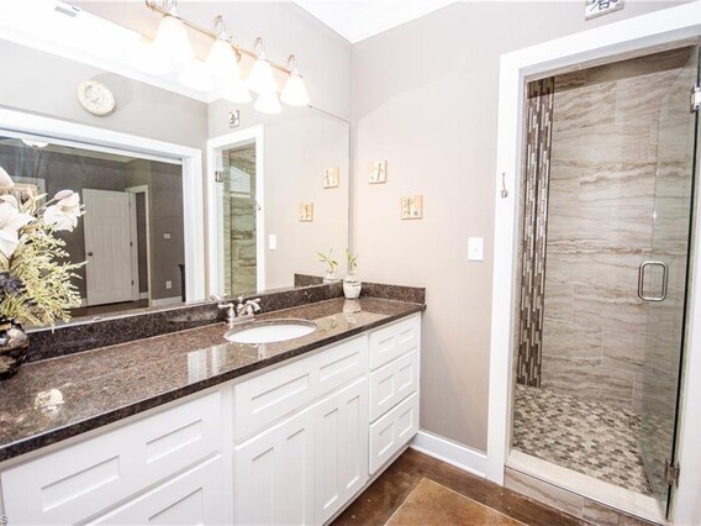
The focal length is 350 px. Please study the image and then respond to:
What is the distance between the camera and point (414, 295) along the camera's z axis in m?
2.06

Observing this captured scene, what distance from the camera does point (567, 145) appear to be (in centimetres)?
271

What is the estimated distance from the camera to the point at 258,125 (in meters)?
1.78

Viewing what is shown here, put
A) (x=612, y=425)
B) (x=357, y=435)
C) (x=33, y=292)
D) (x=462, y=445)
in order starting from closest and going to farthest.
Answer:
(x=33, y=292) < (x=357, y=435) < (x=462, y=445) < (x=612, y=425)

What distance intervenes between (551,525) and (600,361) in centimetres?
155

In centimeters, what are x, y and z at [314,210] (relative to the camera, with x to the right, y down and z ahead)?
(-22, -32, 214)

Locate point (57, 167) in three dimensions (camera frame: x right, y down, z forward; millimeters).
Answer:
(-937, -306, 1113)

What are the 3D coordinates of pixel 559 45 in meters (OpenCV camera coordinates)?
(0.92, -0.96, 1.54)

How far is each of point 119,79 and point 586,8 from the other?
1900 millimetres

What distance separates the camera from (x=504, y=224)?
5.63ft

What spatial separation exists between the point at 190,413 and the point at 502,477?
5.38ft

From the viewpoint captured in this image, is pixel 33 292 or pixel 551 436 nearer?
pixel 33 292

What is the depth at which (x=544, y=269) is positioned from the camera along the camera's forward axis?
2.83m

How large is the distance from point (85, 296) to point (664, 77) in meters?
3.47

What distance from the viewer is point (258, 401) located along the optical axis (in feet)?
3.72

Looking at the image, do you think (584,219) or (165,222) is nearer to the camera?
(165,222)

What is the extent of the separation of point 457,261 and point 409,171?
59 centimetres

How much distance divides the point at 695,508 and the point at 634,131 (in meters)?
2.26

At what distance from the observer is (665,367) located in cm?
166

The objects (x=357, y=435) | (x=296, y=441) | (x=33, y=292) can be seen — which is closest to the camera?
(x=33, y=292)

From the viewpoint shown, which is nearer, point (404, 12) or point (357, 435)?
point (357, 435)

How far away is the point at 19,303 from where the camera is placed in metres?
0.94

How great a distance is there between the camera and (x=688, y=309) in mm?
1401
